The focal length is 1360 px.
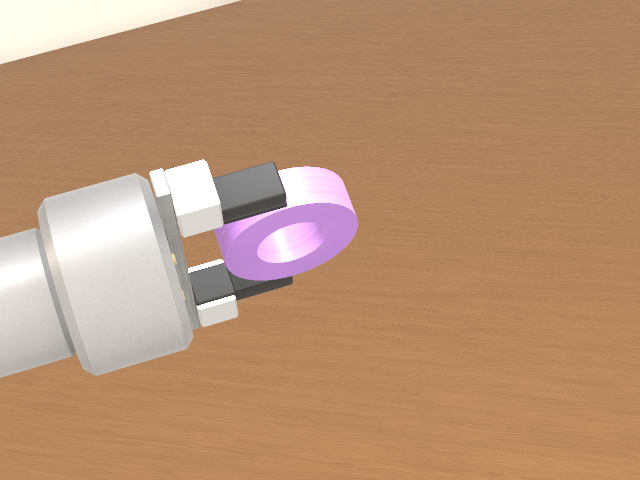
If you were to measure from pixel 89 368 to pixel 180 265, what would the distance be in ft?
0.193

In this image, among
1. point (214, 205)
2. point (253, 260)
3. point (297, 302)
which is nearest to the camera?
point (214, 205)

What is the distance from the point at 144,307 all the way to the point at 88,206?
49 millimetres

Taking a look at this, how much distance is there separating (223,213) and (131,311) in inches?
2.16

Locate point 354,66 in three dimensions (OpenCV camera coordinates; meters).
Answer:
(0.092, -0.460, 3.595)

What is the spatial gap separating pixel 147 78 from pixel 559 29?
1128 mm

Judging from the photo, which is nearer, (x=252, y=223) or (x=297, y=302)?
(x=252, y=223)

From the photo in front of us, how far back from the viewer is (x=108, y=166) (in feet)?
10.578

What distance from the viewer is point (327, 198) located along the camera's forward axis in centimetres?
57.7

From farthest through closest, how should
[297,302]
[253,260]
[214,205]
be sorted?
[297,302] > [253,260] > [214,205]

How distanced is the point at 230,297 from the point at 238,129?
271.7cm

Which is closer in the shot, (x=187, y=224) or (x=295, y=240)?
(x=187, y=224)

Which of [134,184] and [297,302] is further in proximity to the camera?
[297,302]

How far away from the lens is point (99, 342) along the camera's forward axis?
557mm

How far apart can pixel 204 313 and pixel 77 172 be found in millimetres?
2655

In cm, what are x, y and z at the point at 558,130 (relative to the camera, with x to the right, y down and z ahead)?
(53.7, -24.6, 305.0)

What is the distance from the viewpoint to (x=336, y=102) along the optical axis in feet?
11.107

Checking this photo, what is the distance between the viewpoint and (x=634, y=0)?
375.2 cm

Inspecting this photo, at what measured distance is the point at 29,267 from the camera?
22.02 inches

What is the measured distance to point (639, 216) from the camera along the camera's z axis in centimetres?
263.8

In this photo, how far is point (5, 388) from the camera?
7.866 ft

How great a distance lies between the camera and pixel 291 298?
8.337 feet

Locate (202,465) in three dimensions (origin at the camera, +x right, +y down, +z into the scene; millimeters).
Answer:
(-183, 352, 2114)
